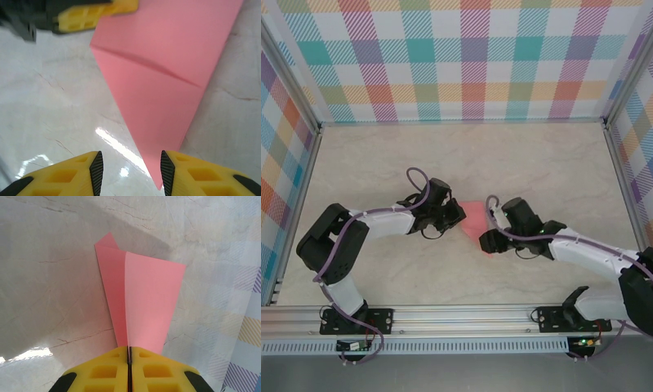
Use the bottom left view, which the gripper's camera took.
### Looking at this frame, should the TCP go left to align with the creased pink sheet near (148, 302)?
Nope

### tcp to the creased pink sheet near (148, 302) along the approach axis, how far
~71 mm

